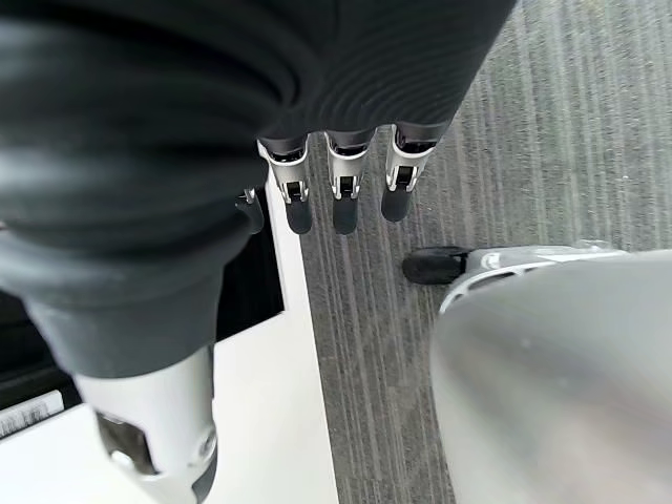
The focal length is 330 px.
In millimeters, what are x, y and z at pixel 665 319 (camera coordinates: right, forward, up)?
(112, 106, -17)

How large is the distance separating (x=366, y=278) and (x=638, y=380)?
1.800 feet

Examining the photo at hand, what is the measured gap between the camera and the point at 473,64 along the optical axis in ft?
0.25

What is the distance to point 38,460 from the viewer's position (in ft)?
0.68

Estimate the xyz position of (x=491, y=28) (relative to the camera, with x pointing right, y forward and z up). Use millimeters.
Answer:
(35, 67, 49)

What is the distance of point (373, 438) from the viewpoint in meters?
0.71

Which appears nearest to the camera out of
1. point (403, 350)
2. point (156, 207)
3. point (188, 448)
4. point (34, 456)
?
point (156, 207)

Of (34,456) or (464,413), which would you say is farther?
(34,456)

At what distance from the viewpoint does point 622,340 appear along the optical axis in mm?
111

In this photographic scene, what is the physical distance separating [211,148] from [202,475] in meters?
0.09

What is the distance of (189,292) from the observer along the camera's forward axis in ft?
0.20

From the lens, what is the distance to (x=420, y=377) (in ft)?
2.11

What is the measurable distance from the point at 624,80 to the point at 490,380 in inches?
23.06

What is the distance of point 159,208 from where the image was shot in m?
0.05

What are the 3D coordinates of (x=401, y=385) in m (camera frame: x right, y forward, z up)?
(0.163, 0.662, -0.235)

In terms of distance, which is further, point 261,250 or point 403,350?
point 403,350

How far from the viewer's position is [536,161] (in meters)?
0.52

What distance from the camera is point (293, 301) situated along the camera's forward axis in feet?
1.72

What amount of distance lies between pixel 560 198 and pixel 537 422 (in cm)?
52.5

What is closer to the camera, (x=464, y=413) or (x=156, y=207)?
(x=156, y=207)

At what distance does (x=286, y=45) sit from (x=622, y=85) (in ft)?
2.12

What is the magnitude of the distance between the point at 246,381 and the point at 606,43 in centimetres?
68.6

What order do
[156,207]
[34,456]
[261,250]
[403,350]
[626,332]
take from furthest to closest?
[403,350], [261,250], [34,456], [626,332], [156,207]
